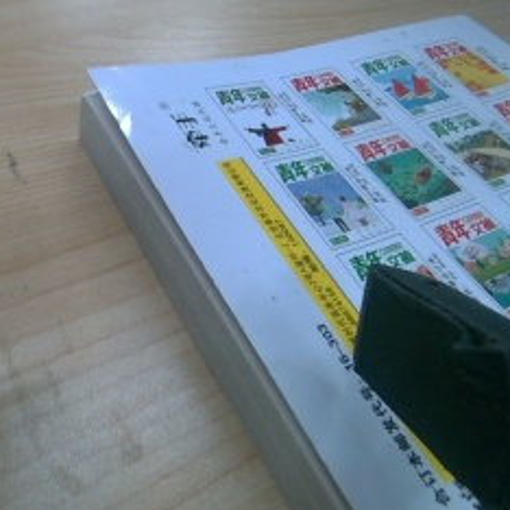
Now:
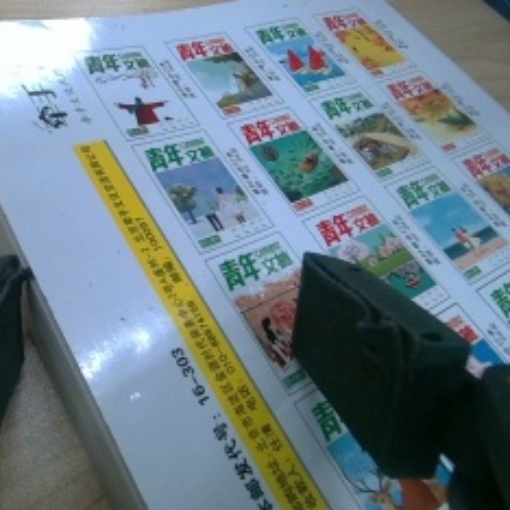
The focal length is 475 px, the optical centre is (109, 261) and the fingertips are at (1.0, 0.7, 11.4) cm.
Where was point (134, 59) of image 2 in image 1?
[256, 92]
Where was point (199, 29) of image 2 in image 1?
[309, 65]
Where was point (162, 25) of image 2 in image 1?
[276, 63]
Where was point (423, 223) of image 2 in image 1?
out of view
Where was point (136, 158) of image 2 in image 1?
[268, 172]
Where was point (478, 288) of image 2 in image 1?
out of view
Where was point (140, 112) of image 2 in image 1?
[267, 135]
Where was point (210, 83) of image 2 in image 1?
[324, 110]
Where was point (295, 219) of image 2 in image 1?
[414, 223]
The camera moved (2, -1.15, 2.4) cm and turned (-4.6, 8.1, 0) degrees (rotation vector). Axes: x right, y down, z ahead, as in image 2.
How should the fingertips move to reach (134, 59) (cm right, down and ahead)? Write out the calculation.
Same point in image 1: (256, 92)
Lens distortion: small
Without the rotation = (256, 92) rotated by (4.6, -8.1, 0) degrees = (188, 54)
Parallax in x = 188 - 134 = 54 px
Pixels from centre = 188 - 109 = 79 px
Depth = (focal length × move right - pixels from centre × move ahead) / parallax = (475 × 2 - 79 × 2.4) / 54 = (950 - 189.6) / 54 = 760.4 / 54 = 14.1 cm
Right of the camera = (x - centre x) × depth / focal length = (134 - 109) × 14.1 / 475 = 0.7 cm
Down from the camera = (y - centre y) × depth / focal length = (59 - 261) × 14.1 / 475 = -6.0 cm
From the fingertips = (right, down, depth) - fingertips = (0.7, -6.0, 14.1) - (1.0, 0.7, 11.4) = (-0.3, -6.7, 2.7) cm
If I closed now, would that point be between the fingertips? no
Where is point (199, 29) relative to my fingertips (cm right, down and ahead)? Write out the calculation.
Same point in image 1: (309, 65)
Lens distortion: small
Without the rotation = (309, 65) rotated by (4.6, -8.1, 0) degrees = (240, 30)
Parallax in x = 240 - 199 = 41 px
Pixels from centre = 240 - 109 = 131 px
Depth = (focal length × move right - pixels from centre × move ahead) / parallax = (475 × 2 - 131 × 2.4) / 41 = (950 - 314.4) / 41 = 635.6 / 41 = 15.5 cm
Right of the camera = (x - centre x) × depth / focal length = (199 - 109) × 15.5 / 475 = 2.9 cm
Down from the camera = (y - centre y) × depth / focal length = (29 - 261) × 15.5 / 475 = -7.6 cm
From the fingertips = (right, down, depth) - fingertips = (2.9, -7.6, 15.5) - (1.0, 0.7, 11.4) = (1.9, -8.3, 4.1) cm
If I closed now, would that point be between the fingertips? no
